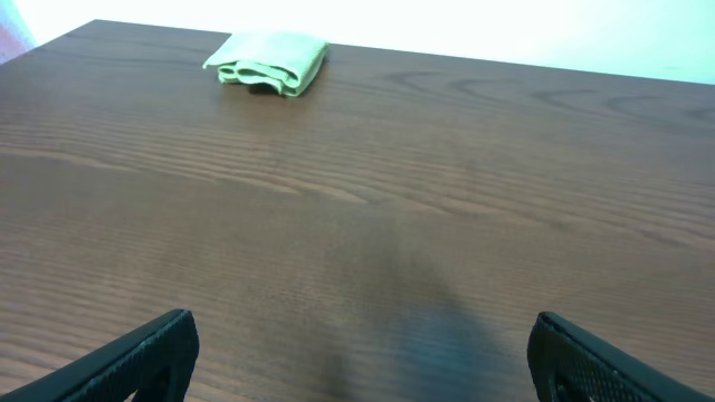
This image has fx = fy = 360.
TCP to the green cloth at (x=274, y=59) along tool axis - 38.8cm.
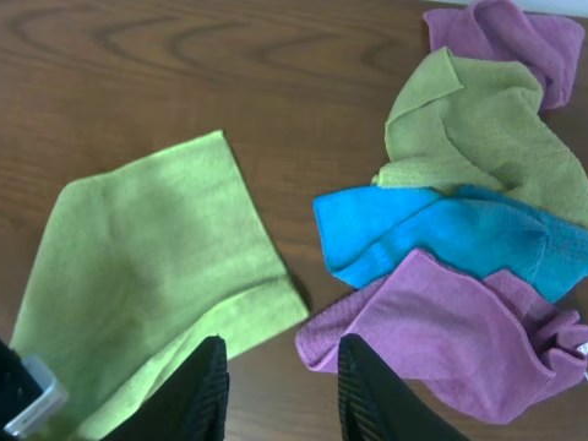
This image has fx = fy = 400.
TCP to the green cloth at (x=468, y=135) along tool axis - 33.2cm.
